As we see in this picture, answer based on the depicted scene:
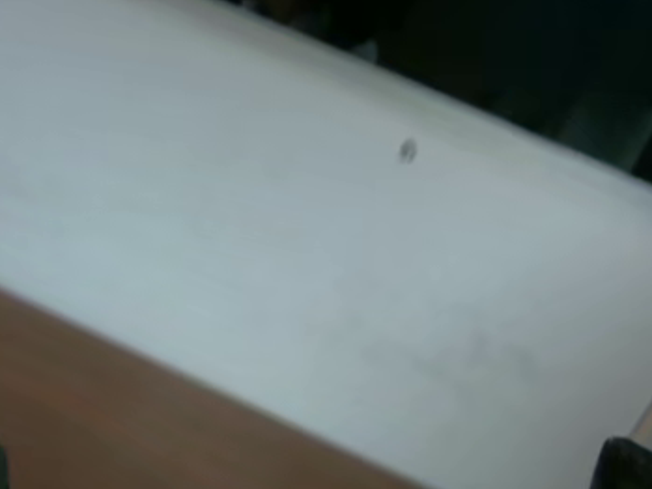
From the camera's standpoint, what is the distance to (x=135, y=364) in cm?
67.1

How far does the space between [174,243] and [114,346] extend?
0.480 feet

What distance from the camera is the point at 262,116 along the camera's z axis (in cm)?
60.4

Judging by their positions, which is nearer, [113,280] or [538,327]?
[538,327]

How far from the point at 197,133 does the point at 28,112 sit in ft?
0.63

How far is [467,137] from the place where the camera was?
0.58 meters

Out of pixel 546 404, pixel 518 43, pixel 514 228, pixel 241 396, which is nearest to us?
pixel 518 43

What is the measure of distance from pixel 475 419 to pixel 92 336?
0.44 metres

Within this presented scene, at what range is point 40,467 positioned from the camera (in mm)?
485

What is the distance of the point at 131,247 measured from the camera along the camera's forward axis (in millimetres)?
662

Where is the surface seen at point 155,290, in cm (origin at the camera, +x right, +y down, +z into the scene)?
(-19.1, 5.1, 67.2)

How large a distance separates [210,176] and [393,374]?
28.7cm

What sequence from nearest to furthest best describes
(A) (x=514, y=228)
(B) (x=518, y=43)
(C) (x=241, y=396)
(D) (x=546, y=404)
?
(B) (x=518, y=43) → (A) (x=514, y=228) → (D) (x=546, y=404) → (C) (x=241, y=396)

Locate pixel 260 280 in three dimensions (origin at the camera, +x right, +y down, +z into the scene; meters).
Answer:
(-0.071, 0.039, 0.650)

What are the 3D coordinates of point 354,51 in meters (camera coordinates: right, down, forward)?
(0.026, -0.183, 0.576)

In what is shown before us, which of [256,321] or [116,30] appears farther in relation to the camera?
[256,321]

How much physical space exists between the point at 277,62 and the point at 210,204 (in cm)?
16.1

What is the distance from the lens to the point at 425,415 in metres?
0.67

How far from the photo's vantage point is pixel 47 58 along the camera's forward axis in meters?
0.62

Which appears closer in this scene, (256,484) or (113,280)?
(256,484)

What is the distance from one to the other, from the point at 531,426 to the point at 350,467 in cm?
19.8

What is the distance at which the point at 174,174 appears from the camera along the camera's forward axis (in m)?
0.63

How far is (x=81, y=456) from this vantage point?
0.51 metres
